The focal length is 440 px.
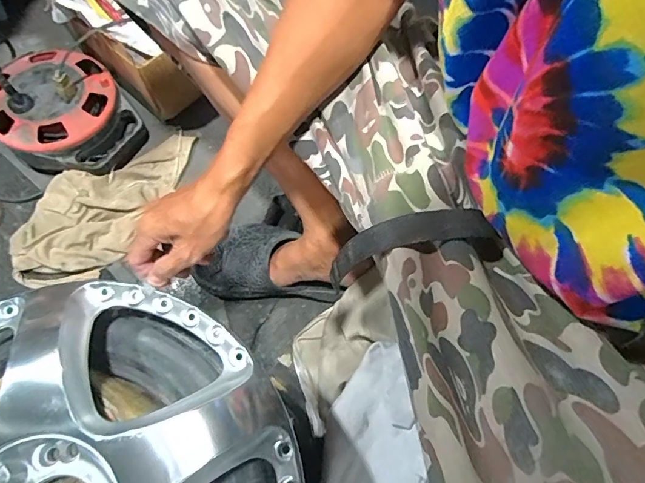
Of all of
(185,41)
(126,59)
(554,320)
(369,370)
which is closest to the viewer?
(554,320)

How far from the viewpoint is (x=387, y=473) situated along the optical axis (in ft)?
1.759

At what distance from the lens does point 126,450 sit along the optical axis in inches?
14.71

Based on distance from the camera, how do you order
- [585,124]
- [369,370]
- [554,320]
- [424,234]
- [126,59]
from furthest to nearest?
[126,59], [369,370], [424,234], [554,320], [585,124]

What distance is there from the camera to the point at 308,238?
1.920 ft

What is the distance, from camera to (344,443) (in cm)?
54.2

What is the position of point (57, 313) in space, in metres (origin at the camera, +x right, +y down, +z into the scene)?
(-0.293, 0.079, 0.484)

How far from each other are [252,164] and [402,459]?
386 millimetres

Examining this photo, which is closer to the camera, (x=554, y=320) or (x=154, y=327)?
(x=554, y=320)

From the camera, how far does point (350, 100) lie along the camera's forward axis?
0.408m

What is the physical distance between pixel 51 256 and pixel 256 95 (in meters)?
0.492

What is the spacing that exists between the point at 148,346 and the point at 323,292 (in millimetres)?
261

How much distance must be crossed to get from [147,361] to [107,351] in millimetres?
50

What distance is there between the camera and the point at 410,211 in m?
0.332

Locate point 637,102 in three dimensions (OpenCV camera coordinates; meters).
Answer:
(0.118, -0.052, 0.168)

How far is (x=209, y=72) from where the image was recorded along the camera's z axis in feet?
1.557

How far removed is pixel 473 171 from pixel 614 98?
120 mm

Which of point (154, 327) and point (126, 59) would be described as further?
point (126, 59)

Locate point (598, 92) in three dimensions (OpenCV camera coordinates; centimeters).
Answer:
(10.9, -5.9, 17.6)

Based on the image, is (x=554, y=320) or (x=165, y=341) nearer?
(x=554, y=320)

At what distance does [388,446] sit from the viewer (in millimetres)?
535

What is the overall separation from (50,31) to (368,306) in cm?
84.9

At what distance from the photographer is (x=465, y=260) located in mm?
295
